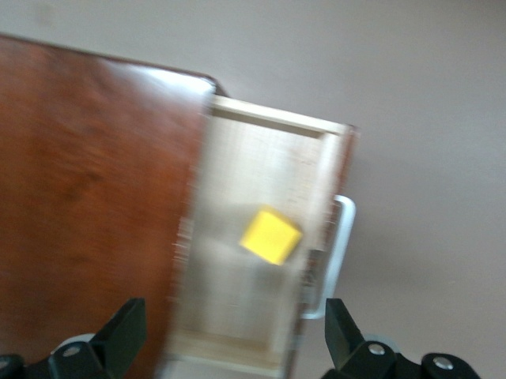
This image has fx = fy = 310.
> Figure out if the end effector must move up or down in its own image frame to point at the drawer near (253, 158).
up
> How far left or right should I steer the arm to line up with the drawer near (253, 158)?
right by 0.7cm
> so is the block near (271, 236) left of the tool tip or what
no
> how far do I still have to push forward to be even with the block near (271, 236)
~19.1cm
